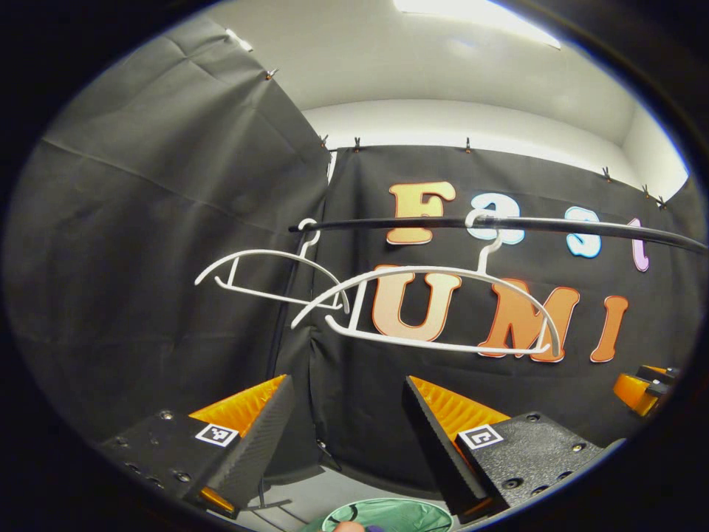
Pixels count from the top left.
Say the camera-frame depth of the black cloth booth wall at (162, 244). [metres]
0.363 metres.
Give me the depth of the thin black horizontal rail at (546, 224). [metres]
0.207 metres.
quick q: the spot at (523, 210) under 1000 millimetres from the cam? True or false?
True.
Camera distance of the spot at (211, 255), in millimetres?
499 millimetres.
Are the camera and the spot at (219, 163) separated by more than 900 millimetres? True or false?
False.
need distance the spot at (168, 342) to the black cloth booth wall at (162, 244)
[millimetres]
242 millimetres.
